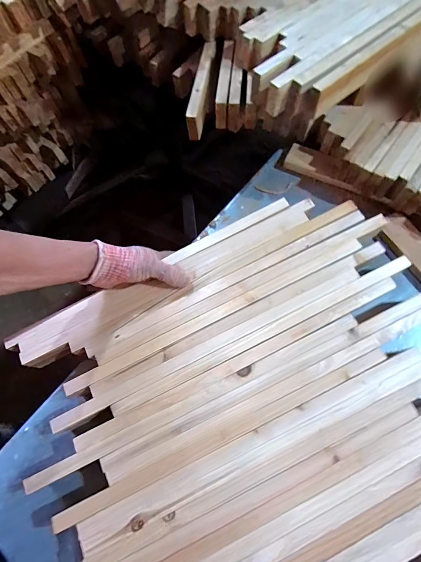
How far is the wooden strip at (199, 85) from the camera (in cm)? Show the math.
Endpoints: (214, 40), (189, 139)
Physical size ~ 18.5 cm
Apparent size = sqrt((214 - 189)**2 + (139 - 40)**2) = 102 px
Focal length ~ 310 px
Depth = focal length * physical size / apparent size = 310 * 18.5 / 102 = 56.2 cm
